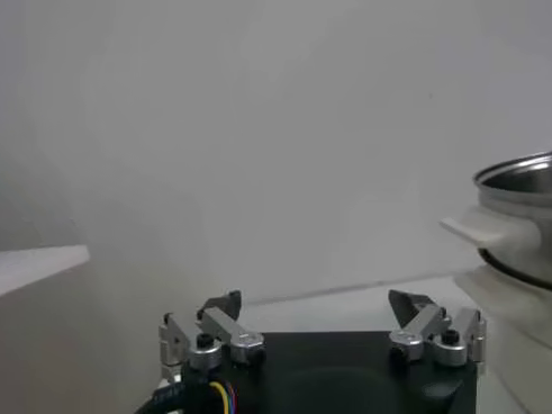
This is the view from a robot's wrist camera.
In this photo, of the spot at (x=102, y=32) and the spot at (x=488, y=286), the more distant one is the spot at (x=102, y=32).
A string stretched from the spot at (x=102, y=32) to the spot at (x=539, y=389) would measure 78.5 cm.
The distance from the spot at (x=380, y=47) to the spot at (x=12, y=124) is 67.9 cm.
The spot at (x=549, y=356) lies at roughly 28.7 cm from the camera.
